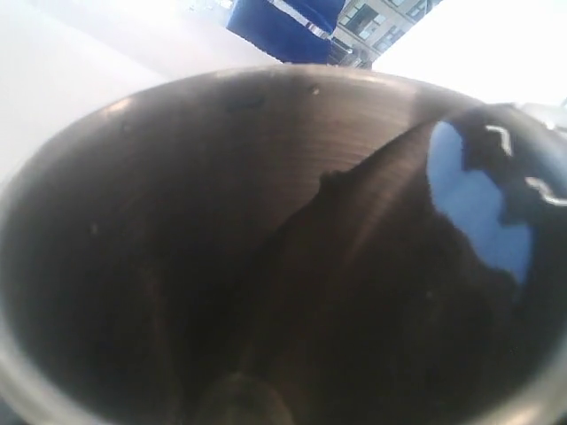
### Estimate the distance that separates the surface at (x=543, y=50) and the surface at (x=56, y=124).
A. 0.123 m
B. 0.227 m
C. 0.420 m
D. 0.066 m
C

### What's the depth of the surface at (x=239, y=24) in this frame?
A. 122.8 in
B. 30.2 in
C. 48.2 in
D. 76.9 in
C

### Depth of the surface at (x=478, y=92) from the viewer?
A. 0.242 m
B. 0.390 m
B

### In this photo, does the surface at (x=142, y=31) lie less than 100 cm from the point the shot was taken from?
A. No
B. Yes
B

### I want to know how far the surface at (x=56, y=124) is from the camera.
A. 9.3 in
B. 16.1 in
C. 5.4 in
B

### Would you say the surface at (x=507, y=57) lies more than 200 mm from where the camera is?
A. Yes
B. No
A

